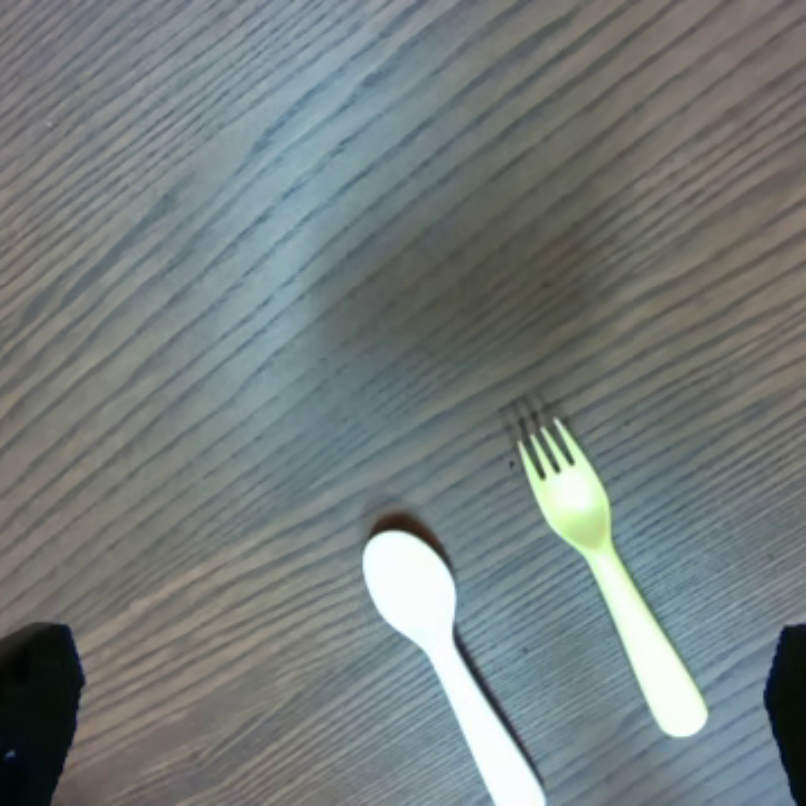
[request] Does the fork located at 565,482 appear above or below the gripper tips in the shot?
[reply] Above.
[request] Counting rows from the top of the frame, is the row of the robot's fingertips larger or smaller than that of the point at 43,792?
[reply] Smaller.
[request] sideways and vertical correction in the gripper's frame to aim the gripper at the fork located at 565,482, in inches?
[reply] 2.3 inches right, then 2.9 inches down.
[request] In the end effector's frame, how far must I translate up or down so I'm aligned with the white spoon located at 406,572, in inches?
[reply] 4.4 inches down.
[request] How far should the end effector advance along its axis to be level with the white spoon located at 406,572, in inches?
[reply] 6.5 inches.
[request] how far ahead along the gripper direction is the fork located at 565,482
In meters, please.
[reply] 0.171 meters.
